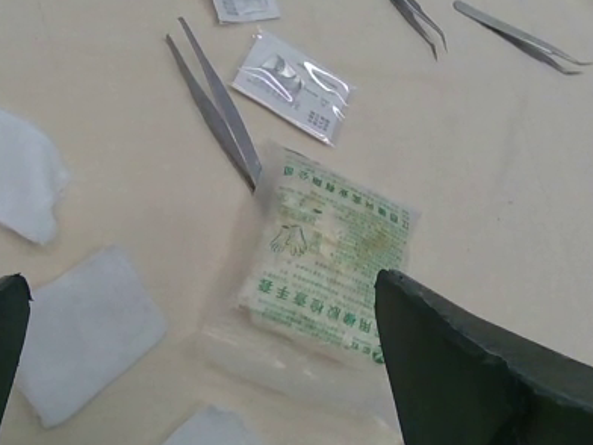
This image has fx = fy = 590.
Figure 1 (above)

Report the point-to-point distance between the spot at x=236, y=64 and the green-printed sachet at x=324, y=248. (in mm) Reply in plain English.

It comes to 120 mm.

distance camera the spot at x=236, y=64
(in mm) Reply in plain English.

I'd estimate 325 mm.

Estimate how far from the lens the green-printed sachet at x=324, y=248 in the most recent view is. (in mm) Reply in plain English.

Around 280 mm.

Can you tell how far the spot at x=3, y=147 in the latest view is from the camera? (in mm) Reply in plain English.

The spot at x=3, y=147 in the latest view sits about 244 mm away.

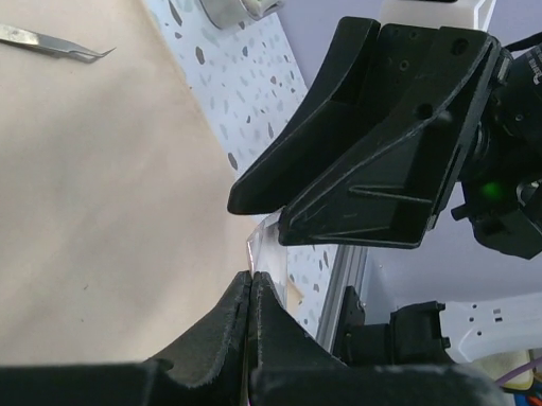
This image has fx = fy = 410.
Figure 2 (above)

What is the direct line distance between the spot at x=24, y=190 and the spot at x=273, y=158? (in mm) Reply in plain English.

Around 144 mm.

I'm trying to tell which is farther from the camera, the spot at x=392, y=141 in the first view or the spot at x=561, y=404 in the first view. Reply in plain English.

The spot at x=392, y=141 in the first view is more distant.

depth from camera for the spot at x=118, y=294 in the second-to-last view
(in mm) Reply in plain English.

247 mm, roughly.

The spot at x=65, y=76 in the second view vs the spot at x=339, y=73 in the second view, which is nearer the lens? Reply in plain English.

That's the spot at x=339, y=73 in the second view.

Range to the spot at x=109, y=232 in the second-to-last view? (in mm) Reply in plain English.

It's 256 mm away.

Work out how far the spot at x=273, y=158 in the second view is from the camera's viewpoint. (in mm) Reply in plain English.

The depth is 181 mm.

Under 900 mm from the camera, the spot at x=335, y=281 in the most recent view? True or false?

True

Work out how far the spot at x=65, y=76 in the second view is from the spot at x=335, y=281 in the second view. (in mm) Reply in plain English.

They're about 469 mm apart.

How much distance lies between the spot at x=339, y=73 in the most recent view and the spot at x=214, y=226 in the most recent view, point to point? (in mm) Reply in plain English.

About 210 mm apart.

